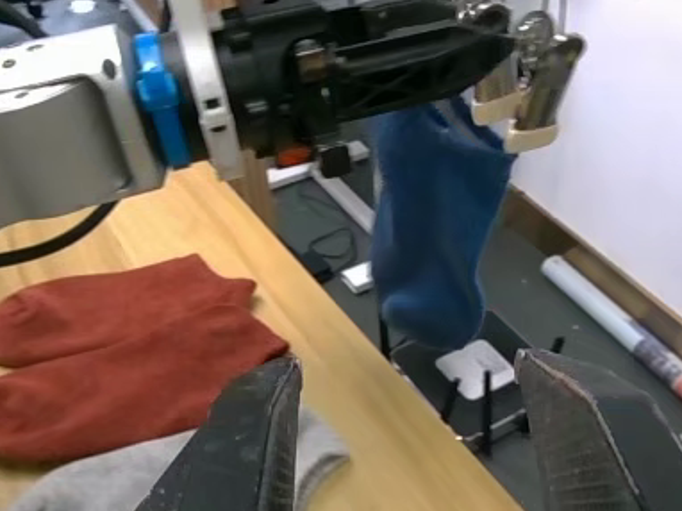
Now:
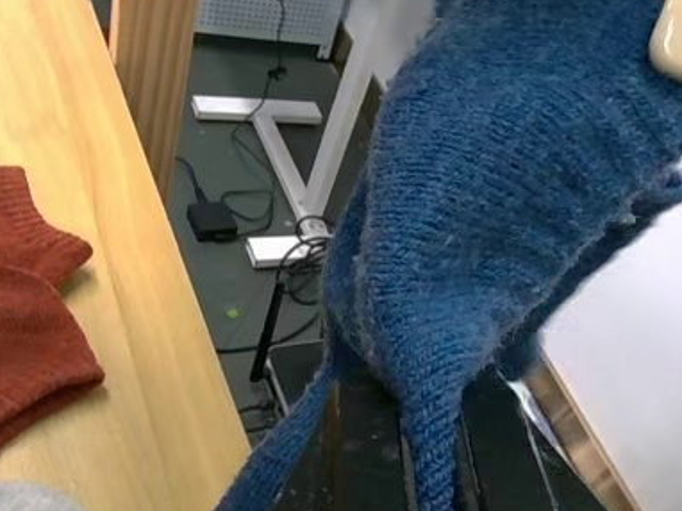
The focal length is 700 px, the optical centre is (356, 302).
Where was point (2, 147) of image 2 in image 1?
[178, 246]
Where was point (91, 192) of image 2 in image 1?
[240, 253]
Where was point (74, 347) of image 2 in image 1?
[267, 335]
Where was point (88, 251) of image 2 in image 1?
[253, 284]
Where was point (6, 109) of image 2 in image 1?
[170, 224]
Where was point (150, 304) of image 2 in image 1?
[299, 302]
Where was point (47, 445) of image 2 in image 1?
hidden
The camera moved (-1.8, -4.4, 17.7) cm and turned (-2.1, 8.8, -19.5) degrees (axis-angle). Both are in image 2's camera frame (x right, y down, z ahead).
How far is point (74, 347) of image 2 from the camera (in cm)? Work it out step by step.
Same point in image 1: (267, 335)
Lens distortion: small
Corrected for the turn = (267, 335) rotated by (2.1, -8.8, 19.5) degrees = (155, 259)
Shift in y = 259 - 347 = -88 px
Pixels from centre = 259 - 302 = -43 px
Depth = (focal length × move down - pixels from centre × move ahead) / shift = (700 × (-4.4) - (-43) × 17.7) / (-88) = (-3080 - (-761.1)) / (-88) = -2318.9 / (-88) = 26.4 cm
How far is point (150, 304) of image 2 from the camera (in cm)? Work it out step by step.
Same point in image 1: (299, 302)
Lens distortion: small
Corrected for the turn = (299, 302) rotated by (2.1, -8.8, 19.5) degrees = (198, 238)
Shift in y = 238 - 304 = -66 px
Pixels from centre = 238 - 302 = -64 px
Depth = (focal length × move down - pixels from centre × move ahead) / shift = (700 × (-4.4) - (-64) × 17.7) / (-66) = (-3080 - (-1132.8)) / (-66) = -1947.2 / (-66) = 29.5 cm
